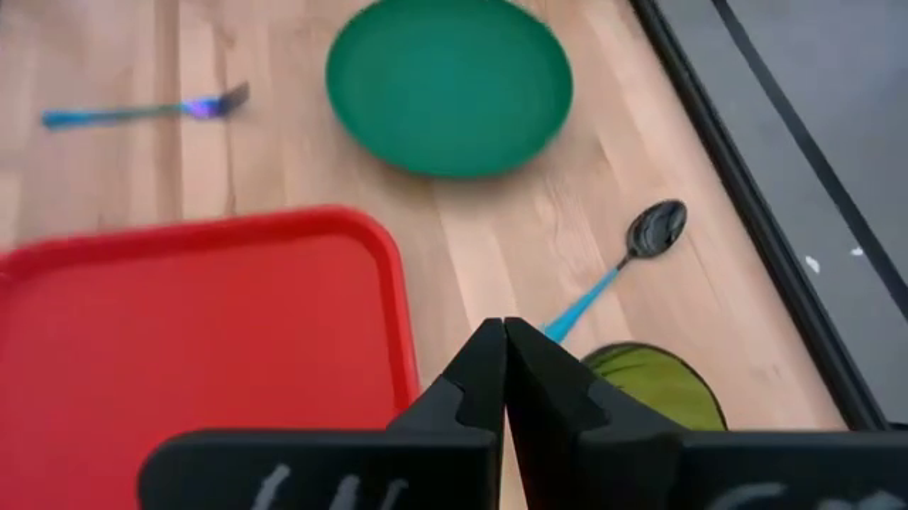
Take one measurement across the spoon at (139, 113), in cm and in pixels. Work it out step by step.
Physical size ≈ 18.8 cm
Edges: (46, 126), (247, 98)
Size in pixels = sqrt((247 - 46)^2 + (126 - 98)^2) = 203 px
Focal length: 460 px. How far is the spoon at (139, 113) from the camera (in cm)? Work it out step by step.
Distance from the camera = focal length * physical size / size in pixels = 460 * 18.8 / 203 = 42.6 cm
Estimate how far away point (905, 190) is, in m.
1.564
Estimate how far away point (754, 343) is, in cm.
40.4
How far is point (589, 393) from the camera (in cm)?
6.8
